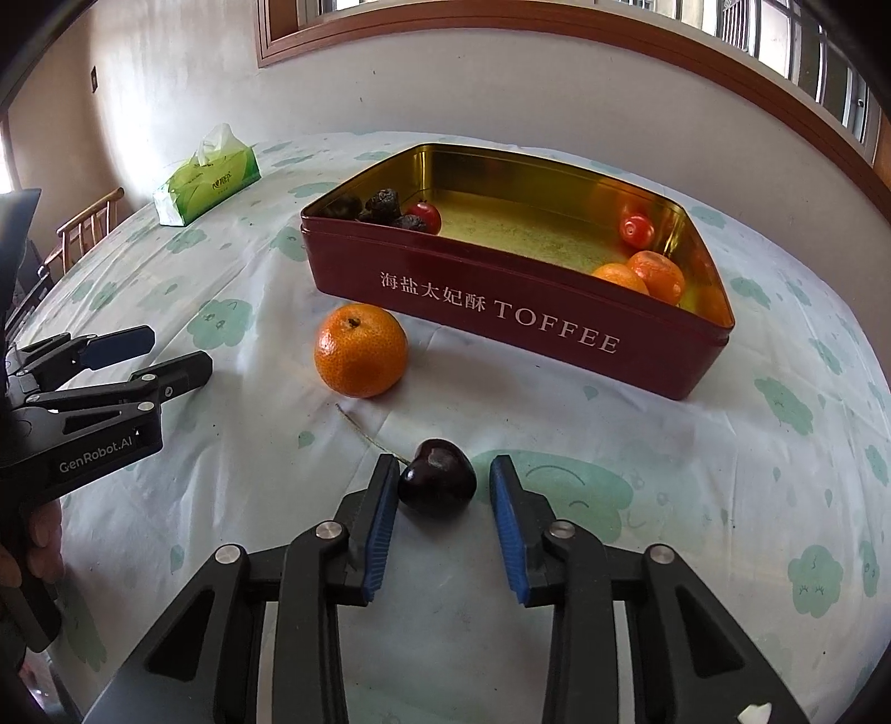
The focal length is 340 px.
How wide do my fingers need to spread to hold the dark cherry located at (x=437, y=486)? Use inches. Roughly is fine.
Roughly 1 inch
Farther one, the green tissue pack or the tangerine located at (x=360, y=355)?
The green tissue pack
Test: the tangerine located at (x=360, y=355) width greater than 3 inches? Answer yes or no.
No
What is the distance between the camera and the dark cherry located at (x=437, y=486)? Use inches. Roughly is fine.
Roughly 4 inches
